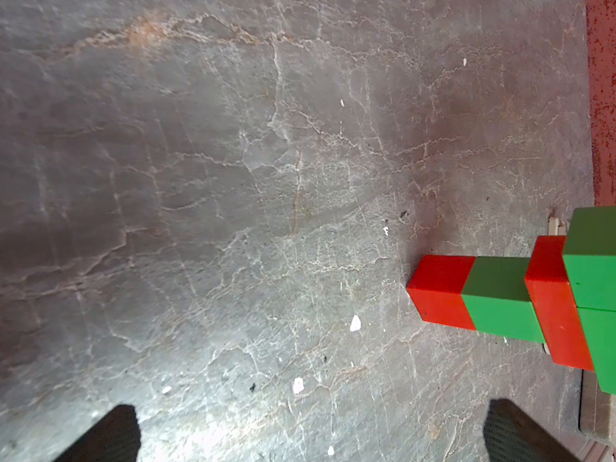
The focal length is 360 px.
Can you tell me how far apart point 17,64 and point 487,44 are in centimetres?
37.4

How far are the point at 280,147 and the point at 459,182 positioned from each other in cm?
18.5

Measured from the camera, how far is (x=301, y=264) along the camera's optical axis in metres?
0.185

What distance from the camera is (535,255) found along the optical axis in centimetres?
18.2

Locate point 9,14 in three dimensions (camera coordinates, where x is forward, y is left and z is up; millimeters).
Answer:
(111, 94, 64)

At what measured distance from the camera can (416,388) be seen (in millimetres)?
249

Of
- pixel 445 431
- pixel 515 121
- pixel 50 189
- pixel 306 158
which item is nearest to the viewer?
pixel 50 189

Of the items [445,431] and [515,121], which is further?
[515,121]

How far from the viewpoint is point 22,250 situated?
4.44 inches

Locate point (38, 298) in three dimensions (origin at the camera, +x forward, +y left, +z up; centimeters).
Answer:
(11.5, 8.6, -2.0)

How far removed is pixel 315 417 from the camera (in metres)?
0.189

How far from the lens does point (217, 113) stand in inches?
6.14

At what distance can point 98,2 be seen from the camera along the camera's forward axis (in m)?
0.126

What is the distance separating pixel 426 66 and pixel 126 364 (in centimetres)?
26.3

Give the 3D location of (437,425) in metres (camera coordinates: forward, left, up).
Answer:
(0.266, -0.095, -0.133)

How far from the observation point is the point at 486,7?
13.45 inches

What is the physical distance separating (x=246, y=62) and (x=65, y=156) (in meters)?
0.086

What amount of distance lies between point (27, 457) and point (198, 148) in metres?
0.112

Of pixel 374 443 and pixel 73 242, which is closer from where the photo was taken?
pixel 73 242

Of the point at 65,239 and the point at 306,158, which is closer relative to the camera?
the point at 65,239

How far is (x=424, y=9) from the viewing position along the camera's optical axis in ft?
0.879

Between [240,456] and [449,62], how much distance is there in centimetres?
29.7

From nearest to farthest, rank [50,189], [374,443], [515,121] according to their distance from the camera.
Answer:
1. [50,189]
2. [374,443]
3. [515,121]
